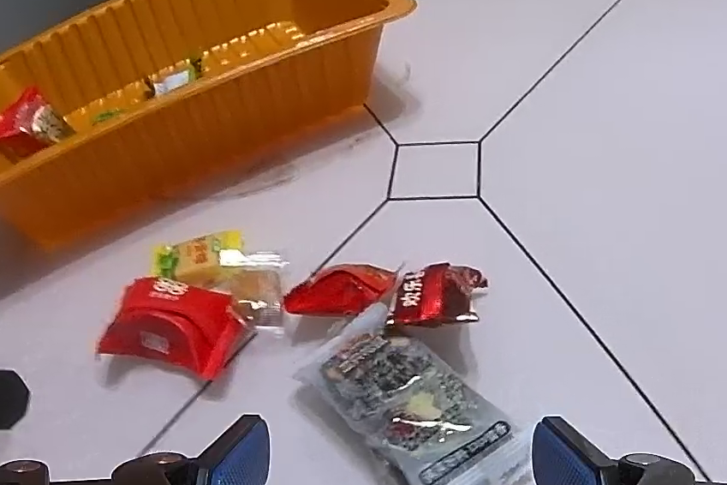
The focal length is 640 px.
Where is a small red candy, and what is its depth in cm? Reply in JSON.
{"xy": [338, 290], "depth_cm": 25.4}
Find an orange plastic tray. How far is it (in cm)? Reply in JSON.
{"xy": [281, 20], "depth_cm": 47.4}
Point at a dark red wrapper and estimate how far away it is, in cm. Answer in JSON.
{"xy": [437, 295], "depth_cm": 23.9}
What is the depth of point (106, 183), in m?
0.32
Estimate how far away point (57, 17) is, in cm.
220.0
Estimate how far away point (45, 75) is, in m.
0.42
